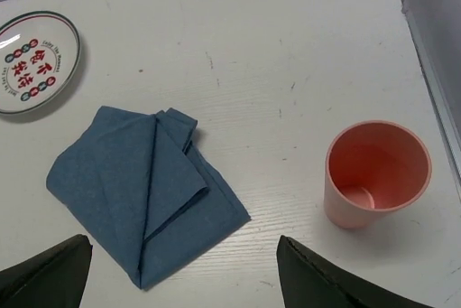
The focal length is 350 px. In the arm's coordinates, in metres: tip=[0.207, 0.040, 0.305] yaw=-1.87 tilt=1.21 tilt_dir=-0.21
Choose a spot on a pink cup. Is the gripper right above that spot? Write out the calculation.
Pink cup: at (376, 174)
Going straight down, the gripper lands at: (246, 293)
Offset right in the image ≈ 0.151 m
Offset up in the image ≈ 0.125 m
Image right, in the arm's axes = (cos(yaw), sin(yaw)) = (cos(-1.87), sin(-1.87)) = (-0.295, -0.956)
Image up, in the arm's axes = (-sin(yaw), cos(yaw)) = (0.956, -0.295)
Move = offset right × image right + offset up × image up = 0.151 × (-0.295, -0.956) + 0.125 × (0.956, -0.295) = (0.075, -0.181) m
New position = tip + move = (0.207, 0.040) + (0.075, -0.181) = (0.282, -0.141) m
Length of the move = √(0.075² + (-0.181)²) = 0.196 m
Lined up (within 0.02 m)? 0.196 ≥ 0.02, so no
